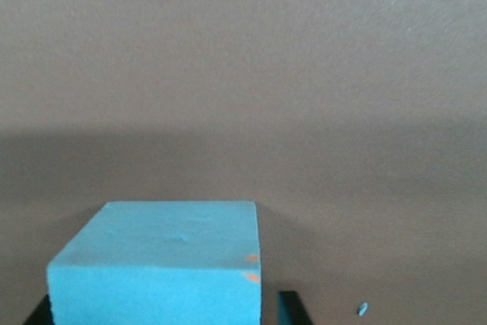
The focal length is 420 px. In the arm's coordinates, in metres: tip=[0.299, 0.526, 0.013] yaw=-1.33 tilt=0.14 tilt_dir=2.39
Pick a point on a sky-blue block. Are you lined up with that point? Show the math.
Sky-blue block: at (159, 311)
Going straight down, the gripper lands at: (173, 302)
Error right in the image ≈ 0.004 m
Error up in the image ≈ 0.022 m (measured in the arm's xy plane; from this camera angle, the point appears below the landing spot)
Image right, in the arm's axes = (cos(yaw), sin(yaw)) = (cos(-1.33), sin(-1.33)) = (0.238, -0.971)
Image up, in the arm's axes = (-sin(yaw), cos(yaw)) = (0.971, 0.238)
Move = error right * image right + error up * image up = 0.004 * (0.238, -0.971) + 0.022 * (0.971, 0.238) = (0.022, 0.001) m
Goal = tip + move = (0.299, 0.526) + (0.022, 0.001) = (0.321, 0.527) m
Length of the move = sqrt(0.022^2 + 0.001^2) = 0.022 m
Lined up (within 0.02 m)? 0.022 >= 0.02, so no
